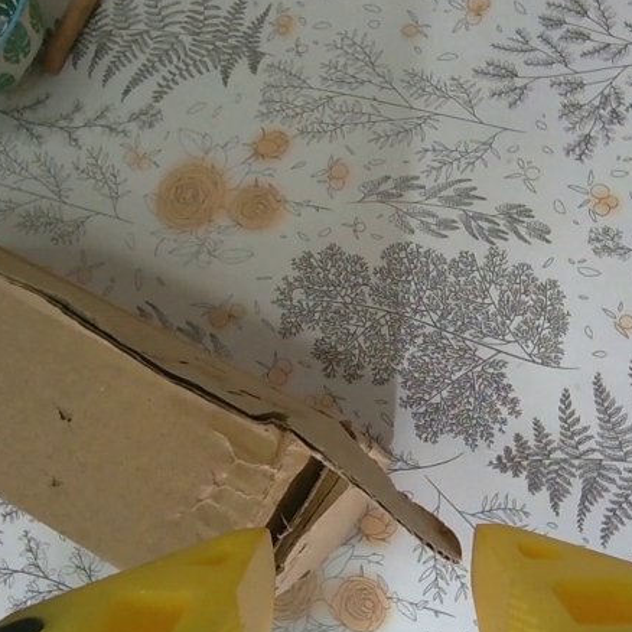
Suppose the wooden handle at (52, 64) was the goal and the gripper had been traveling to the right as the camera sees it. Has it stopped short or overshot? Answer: overshot
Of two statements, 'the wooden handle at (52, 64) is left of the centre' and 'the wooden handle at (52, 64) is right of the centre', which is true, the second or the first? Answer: the first
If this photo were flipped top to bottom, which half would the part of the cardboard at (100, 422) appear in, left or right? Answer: left
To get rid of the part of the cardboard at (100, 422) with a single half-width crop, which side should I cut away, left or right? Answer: left
